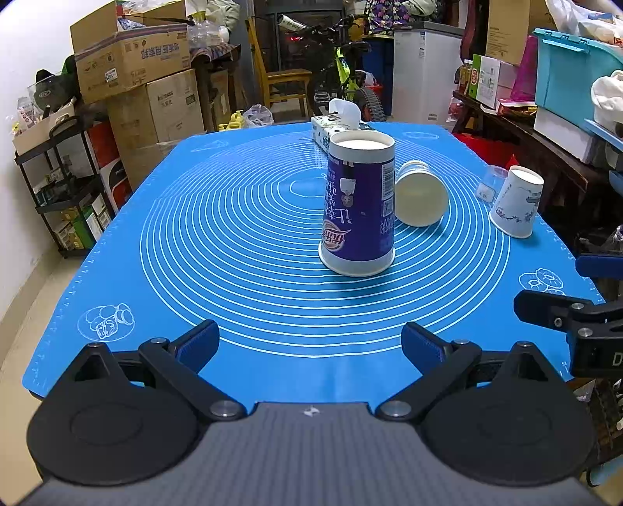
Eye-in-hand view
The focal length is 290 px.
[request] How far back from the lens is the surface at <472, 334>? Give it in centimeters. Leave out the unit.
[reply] 21.7
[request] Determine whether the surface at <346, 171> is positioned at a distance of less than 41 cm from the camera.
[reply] yes
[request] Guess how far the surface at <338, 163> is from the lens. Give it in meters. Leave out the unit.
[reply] 0.221
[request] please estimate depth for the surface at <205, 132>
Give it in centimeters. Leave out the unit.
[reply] 129.1
